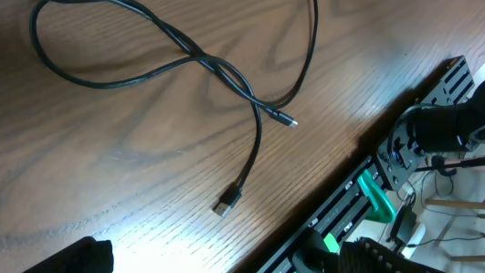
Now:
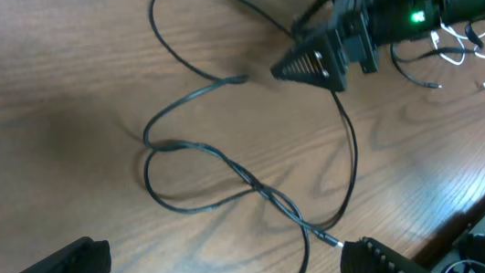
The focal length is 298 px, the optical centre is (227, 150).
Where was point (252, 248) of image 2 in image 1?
[196, 132]
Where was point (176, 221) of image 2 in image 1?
[94, 102]
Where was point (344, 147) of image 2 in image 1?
[303, 11]
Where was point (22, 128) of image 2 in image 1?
out of view
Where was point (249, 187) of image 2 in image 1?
[188, 57]
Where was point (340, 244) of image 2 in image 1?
[296, 123]
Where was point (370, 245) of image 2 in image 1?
on the gripper
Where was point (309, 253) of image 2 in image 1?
[261, 134]
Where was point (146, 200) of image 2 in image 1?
[44, 75]
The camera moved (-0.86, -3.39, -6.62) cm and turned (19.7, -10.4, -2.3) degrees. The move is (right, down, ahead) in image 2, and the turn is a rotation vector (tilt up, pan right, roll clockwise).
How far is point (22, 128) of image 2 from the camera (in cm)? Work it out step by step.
Same point in image 1: out of view, so can't triangulate
Depth ≈ 31.5 cm
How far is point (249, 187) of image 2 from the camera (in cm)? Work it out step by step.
Same point in image 1: (188, 57)
Lens distortion: small
Without the rotation = (188, 57) rotated by (-19.7, 10.4, 2.3) degrees = (245, 162)
Shift in y = 162 - 187 = -25 px
Pixels from centre = 162 - 150 = 12 px
Depth = (focal length × move down - pixels from centre × move ahead) / shift = (298 × (-3.39) - 12 × (-6.62)) / (-25) = (-1010.22 - (-79.44)) / (-25) = -930.78 / (-25) = 37.2 cm
